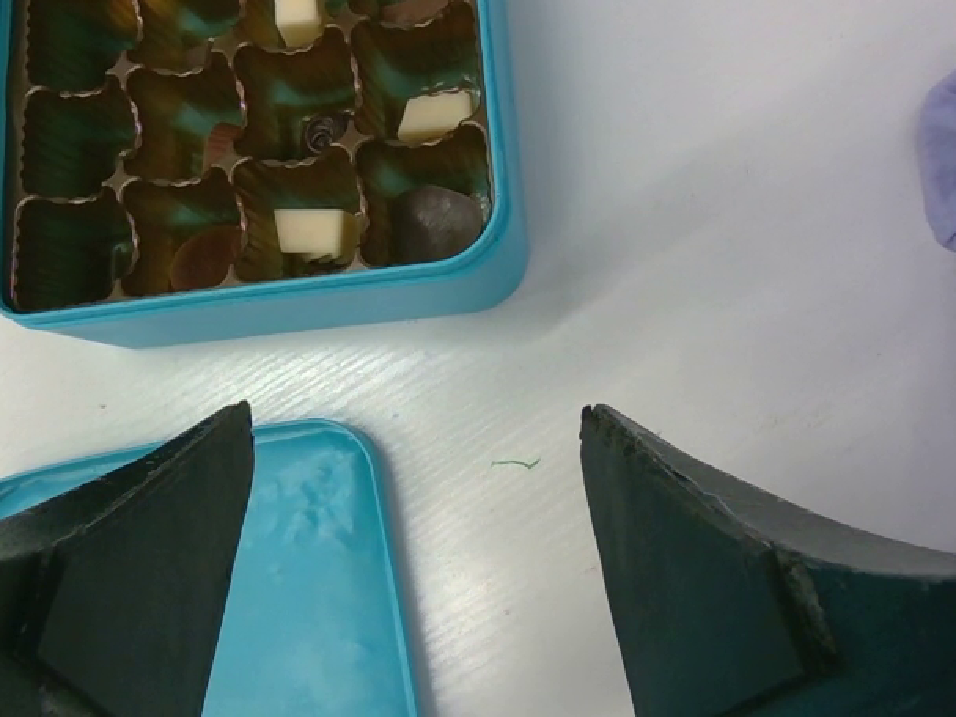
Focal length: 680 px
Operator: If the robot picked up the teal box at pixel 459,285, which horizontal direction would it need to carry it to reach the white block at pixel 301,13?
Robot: left
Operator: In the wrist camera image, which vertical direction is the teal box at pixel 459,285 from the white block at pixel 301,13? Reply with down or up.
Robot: down
